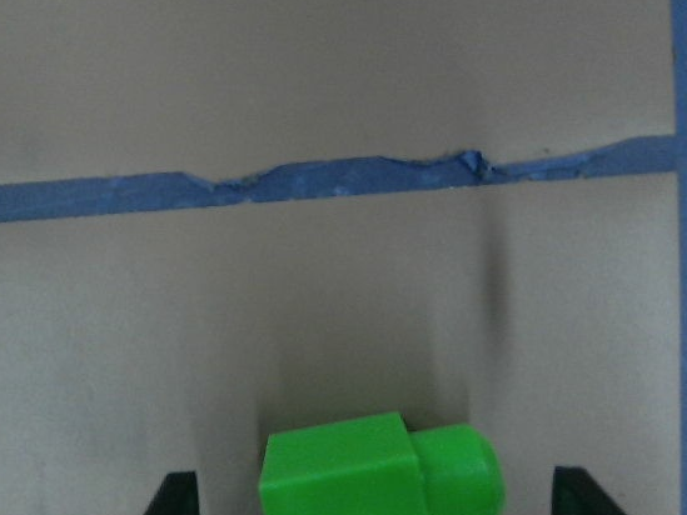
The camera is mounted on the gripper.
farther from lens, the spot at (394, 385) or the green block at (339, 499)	the spot at (394, 385)
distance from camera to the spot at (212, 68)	0.156 meters
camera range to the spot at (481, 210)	0.162 meters
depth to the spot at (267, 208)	0.159 meters
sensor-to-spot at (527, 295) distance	0.164 meters
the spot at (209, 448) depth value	0.164 meters
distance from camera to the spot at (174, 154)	0.157 meters
